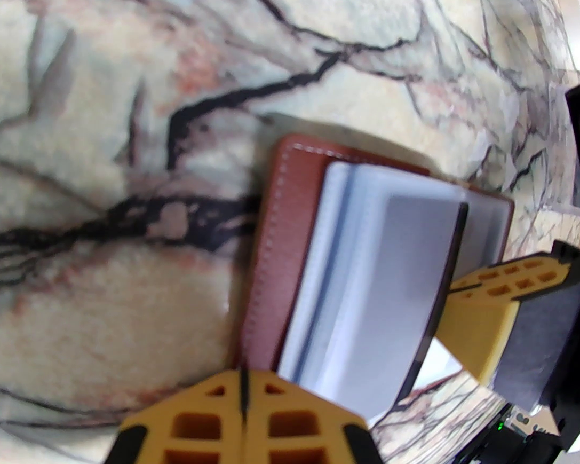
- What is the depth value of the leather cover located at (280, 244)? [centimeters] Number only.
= 8.4
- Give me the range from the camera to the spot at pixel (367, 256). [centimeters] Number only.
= 8.9
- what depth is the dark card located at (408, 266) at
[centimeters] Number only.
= 10.3
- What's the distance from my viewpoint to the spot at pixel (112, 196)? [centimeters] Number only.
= 6.7
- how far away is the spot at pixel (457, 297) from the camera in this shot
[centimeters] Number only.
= 12.6
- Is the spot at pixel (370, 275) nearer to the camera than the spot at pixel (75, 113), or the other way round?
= spot at pixel (75, 113)
